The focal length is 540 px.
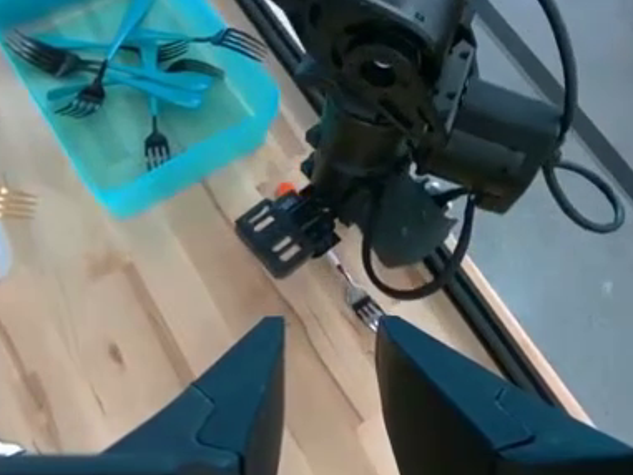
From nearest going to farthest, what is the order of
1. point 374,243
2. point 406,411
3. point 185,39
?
point 406,411 < point 374,243 < point 185,39

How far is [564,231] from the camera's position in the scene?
1550mm

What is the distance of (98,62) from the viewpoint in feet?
1.762

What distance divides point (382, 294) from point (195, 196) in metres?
0.195

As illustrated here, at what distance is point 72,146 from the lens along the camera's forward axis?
0.505 metres

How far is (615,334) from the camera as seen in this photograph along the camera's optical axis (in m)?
1.447

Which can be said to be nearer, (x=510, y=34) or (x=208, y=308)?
(x=208, y=308)

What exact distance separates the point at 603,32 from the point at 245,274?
6.133 ft

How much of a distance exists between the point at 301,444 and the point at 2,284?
28.5cm

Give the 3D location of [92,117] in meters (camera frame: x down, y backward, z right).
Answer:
(-0.117, -0.520, -0.219)

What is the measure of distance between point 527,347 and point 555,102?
1466mm

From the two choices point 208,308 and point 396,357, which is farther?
point 208,308

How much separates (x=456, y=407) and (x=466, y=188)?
0.934ft

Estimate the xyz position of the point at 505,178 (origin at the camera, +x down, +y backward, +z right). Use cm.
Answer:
(-3.4, -32.2, 11.0)

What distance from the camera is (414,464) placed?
0.087m

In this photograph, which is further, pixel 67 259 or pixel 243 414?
pixel 67 259

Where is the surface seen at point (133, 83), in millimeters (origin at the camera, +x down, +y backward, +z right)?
(-150, -524, -179)

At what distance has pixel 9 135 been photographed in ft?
1.647

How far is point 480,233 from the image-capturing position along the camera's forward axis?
4.973ft

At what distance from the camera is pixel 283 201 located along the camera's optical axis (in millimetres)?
415

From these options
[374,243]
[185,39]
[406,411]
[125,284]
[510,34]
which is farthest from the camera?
[510,34]

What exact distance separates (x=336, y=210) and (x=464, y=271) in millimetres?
155

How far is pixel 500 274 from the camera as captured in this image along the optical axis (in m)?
1.475
